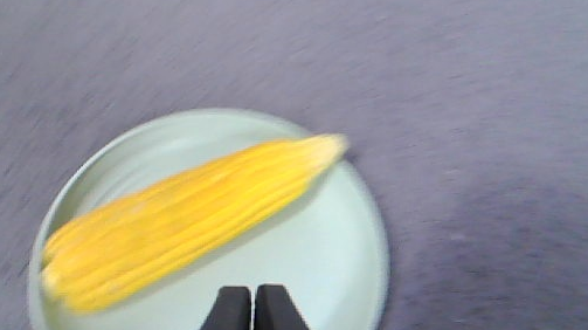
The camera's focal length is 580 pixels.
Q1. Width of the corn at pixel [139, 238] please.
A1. 4.5 cm.

